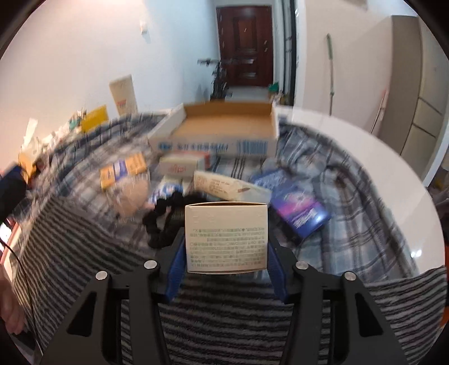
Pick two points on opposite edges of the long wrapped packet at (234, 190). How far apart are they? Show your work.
Physical span ≈ 8.8 cm
Edges: (192, 179), (269, 200)
Span in pixels = √((269 - 192)² + (200 - 179)²) = 80 px
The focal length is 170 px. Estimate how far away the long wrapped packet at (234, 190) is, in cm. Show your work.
Distance = focal length · physical span / span in pixels = 170 · 8.8 / 80 = 18.7 cm
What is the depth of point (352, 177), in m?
0.207
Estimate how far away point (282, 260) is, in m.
0.081
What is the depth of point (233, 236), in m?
0.098
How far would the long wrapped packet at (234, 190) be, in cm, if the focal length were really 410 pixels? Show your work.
Distance = focal length · physical span / span in pixels = 410 · 8.8 / 80 = 45.1 cm
